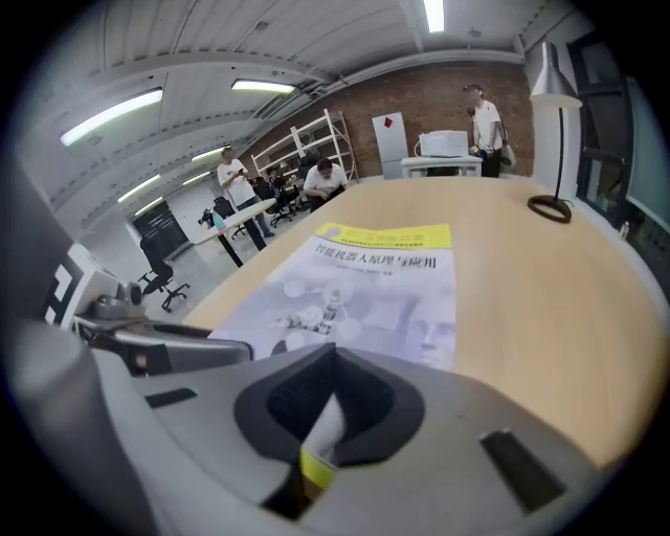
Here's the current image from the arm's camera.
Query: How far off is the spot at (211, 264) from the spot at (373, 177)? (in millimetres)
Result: 4286 mm
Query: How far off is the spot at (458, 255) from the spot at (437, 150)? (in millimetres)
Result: 1730 mm
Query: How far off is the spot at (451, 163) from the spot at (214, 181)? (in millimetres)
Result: 8608 mm
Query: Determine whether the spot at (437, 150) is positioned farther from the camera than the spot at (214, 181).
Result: nope
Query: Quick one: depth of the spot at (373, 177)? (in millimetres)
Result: 3430 mm
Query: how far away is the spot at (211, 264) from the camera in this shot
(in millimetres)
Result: 3086 mm
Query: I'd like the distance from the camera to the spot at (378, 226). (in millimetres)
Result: 360 mm
